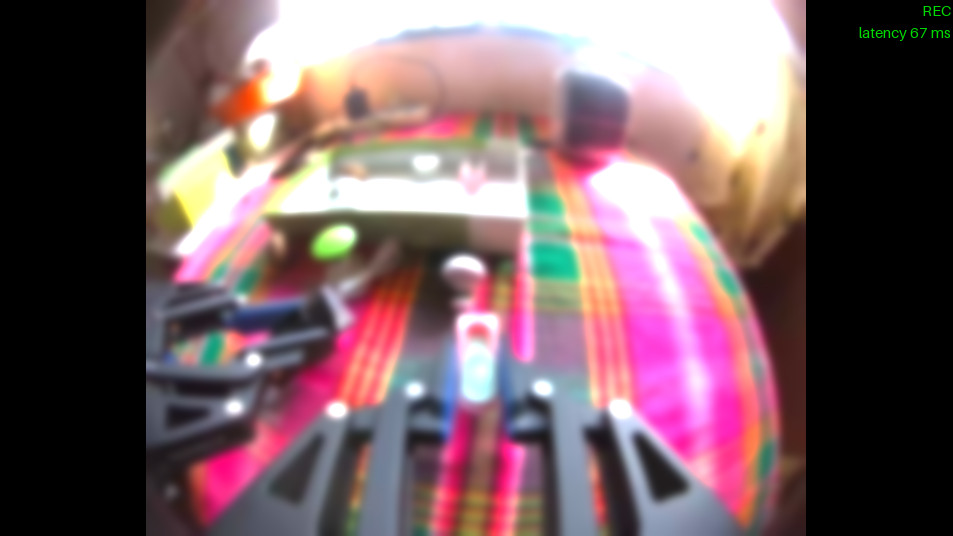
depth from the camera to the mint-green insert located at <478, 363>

The depth is 0.102 meters.

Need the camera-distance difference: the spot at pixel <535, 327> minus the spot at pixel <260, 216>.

Approximately -0.094 meters.

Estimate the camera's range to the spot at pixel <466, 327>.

The spot at pixel <466, 327> sits about 0.114 meters away.

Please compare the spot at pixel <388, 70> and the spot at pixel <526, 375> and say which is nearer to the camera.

Looks like the spot at pixel <526, 375>.

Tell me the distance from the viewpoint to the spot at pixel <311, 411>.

Looks like 0.109 meters.

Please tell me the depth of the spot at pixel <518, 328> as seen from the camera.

That's 0.148 meters.

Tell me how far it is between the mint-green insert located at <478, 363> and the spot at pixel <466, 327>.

That's roughly 0.019 meters.

